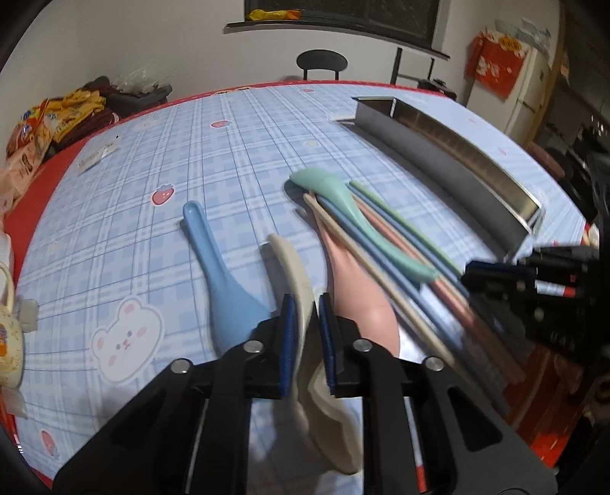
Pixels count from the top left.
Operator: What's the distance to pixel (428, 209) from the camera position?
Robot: 20.2 centimeters
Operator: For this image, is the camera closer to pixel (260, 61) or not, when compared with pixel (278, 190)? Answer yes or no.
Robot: No
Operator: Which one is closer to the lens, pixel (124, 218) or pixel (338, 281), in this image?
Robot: Pixel (338, 281)
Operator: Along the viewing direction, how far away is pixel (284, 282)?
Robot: 15.0 centimeters
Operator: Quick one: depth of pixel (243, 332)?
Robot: 11.3 centimeters
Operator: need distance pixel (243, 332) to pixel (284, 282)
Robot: 4.6 centimeters
